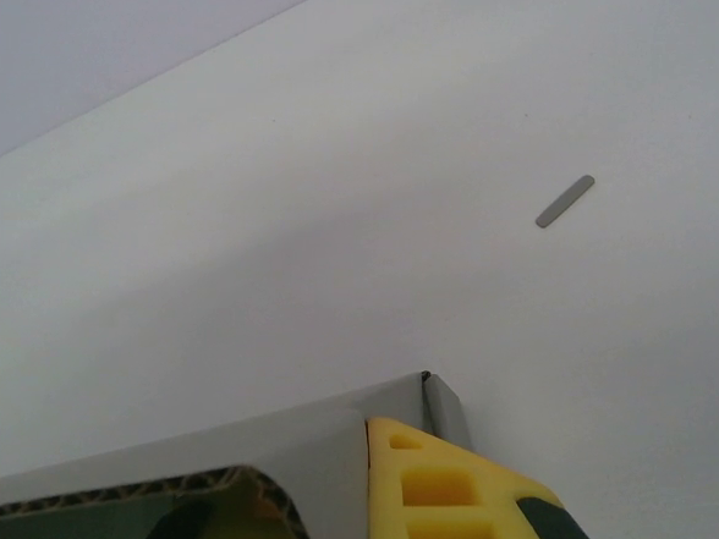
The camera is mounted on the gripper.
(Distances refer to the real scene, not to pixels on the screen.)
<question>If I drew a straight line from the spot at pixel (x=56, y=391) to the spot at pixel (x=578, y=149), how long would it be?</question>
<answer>About 33.1 cm</answer>
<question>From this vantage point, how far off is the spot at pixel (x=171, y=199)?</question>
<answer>About 33.6 cm</answer>
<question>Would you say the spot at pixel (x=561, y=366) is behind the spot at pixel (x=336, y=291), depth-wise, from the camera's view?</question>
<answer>No</answer>
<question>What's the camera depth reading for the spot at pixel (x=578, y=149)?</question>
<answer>About 24.3 cm</answer>
